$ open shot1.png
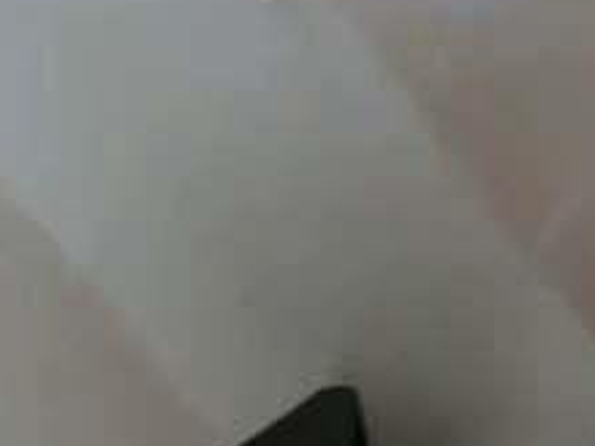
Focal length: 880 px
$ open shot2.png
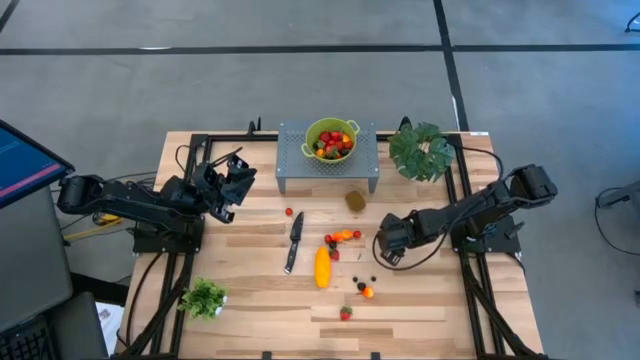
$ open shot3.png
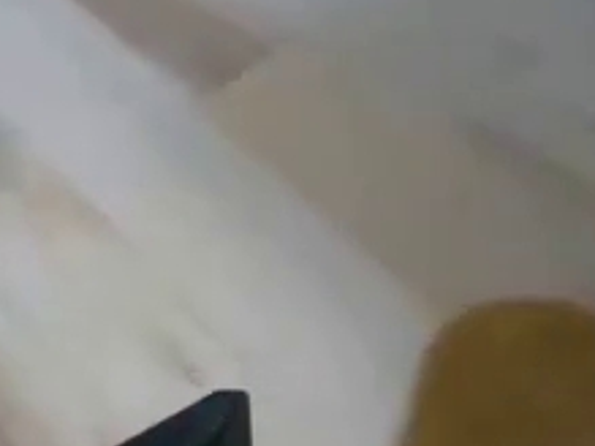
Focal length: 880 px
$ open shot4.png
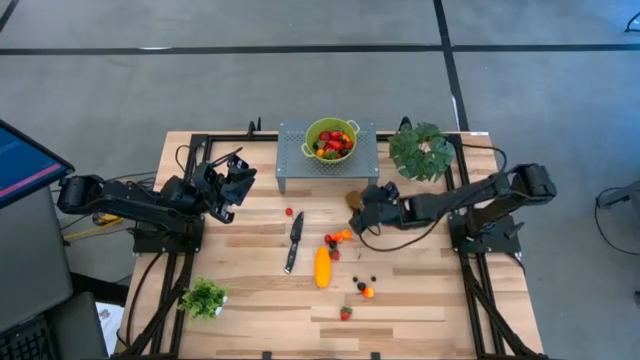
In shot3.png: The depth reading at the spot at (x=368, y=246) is 241 mm.
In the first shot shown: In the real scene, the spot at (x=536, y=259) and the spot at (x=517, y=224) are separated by 5 mm, point to point.
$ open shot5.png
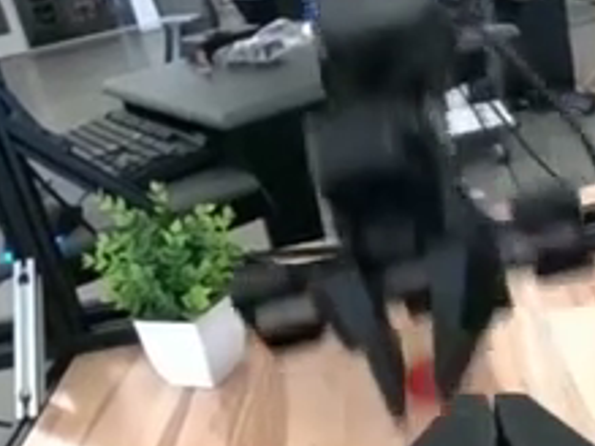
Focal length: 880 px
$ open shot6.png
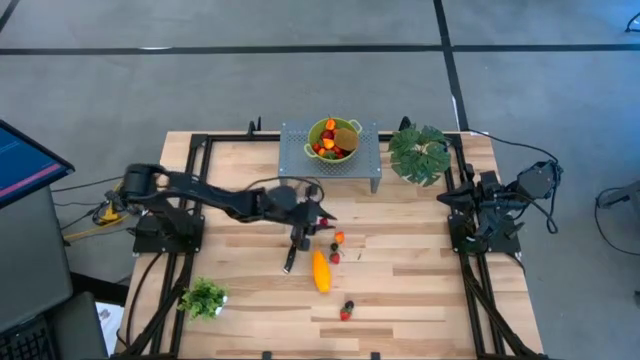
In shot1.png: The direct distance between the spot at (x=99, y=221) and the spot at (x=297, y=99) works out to 27 mm.
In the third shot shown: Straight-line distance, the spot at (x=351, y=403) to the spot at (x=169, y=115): 107 mm.
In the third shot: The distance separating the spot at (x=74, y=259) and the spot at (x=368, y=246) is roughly 79 mm.
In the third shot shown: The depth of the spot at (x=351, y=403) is 216 mm.
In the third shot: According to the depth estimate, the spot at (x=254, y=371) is 223 mm from the camera.
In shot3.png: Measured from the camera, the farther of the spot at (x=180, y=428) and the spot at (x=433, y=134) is the spot at (x=433, y=134).
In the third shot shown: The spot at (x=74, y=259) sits 246 mm from the camera.
